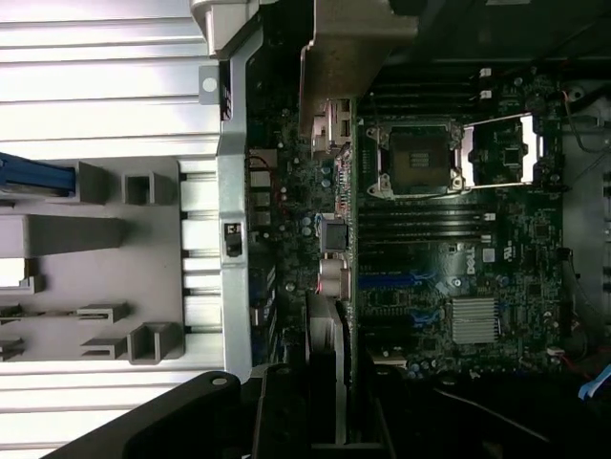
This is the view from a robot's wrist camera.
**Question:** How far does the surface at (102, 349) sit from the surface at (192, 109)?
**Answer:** ~25.5 cm.

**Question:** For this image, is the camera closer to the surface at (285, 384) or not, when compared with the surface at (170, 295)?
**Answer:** Yes.

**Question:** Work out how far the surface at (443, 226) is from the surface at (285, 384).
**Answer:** ~30.5 cm.

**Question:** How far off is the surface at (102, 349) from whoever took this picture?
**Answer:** ~36.4 cm.

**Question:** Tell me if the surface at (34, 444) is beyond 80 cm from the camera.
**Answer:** No.

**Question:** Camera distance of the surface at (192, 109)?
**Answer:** ~38.3 cm.

